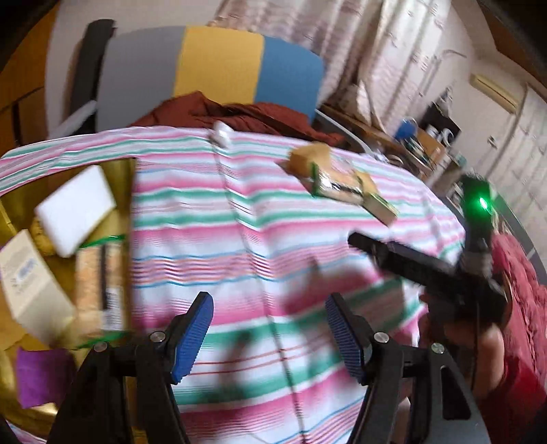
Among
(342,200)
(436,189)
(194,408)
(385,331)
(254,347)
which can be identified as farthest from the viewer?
(436,189)

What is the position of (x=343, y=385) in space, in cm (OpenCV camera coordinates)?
(6.6, 12.9, 14.2)

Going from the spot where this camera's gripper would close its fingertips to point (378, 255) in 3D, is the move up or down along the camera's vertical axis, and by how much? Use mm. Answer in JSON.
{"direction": "up", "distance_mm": 23}

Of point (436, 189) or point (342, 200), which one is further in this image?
point (436, 189)

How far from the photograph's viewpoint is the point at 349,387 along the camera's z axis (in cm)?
14.2

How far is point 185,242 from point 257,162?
218mm

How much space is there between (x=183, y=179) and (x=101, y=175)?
0.385 feet

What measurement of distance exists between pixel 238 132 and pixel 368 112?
1146 millimetres

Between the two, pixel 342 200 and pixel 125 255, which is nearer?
pixel 125 255

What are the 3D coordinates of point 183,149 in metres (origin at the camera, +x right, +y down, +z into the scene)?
(-0.149, -0.157, 0.325)

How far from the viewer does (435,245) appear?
0.368 m

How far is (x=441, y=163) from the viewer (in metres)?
1.655

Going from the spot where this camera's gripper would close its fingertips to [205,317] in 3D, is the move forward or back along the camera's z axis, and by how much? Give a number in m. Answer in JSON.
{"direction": "back", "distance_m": 0.028}

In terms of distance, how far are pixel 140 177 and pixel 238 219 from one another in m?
0.160

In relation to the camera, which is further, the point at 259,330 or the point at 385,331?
the point at 385,331

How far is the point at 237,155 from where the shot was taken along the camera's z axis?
1.187 ft

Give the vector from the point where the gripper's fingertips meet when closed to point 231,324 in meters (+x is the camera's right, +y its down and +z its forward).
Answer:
(-0.030, 0.035, 0.027)

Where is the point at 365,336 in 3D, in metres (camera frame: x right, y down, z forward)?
(0.040, 0.041, 0.074)

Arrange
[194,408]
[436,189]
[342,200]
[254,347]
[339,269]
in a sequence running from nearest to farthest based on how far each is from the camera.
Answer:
[194,408] → [254,347] → [339,269] → [342,200] → [436,189]

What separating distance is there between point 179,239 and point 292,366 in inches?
6.33

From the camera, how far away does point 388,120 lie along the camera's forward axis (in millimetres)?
1350

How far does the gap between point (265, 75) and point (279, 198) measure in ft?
2.856

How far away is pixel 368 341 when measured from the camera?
71 millimetres

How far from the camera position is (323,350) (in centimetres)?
16.2

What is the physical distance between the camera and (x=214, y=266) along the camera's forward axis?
19.1 centimetres

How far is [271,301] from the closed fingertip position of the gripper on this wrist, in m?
0.058

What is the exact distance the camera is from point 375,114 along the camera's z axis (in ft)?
3.803
